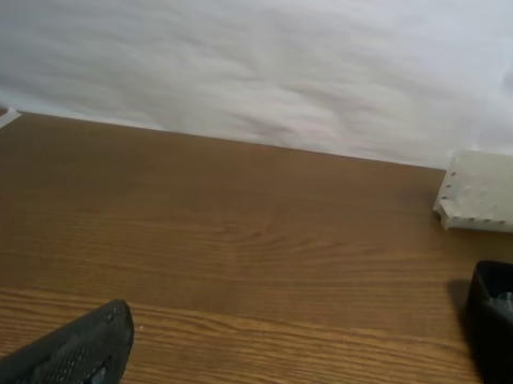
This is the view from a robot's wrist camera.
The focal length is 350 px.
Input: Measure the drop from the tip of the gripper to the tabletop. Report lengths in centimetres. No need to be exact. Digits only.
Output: 18
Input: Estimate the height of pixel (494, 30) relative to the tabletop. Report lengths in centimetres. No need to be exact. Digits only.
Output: 23
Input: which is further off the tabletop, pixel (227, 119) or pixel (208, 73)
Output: pixel (208, 73)
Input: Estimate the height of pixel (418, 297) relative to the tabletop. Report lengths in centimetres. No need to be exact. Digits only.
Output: 0
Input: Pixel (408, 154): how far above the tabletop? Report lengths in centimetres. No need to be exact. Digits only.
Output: 2
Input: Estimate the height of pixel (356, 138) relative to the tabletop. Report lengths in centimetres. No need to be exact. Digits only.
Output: 4
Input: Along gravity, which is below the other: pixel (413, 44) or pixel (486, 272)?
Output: pixel (486, 272)
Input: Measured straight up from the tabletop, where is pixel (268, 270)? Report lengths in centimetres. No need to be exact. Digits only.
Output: 0
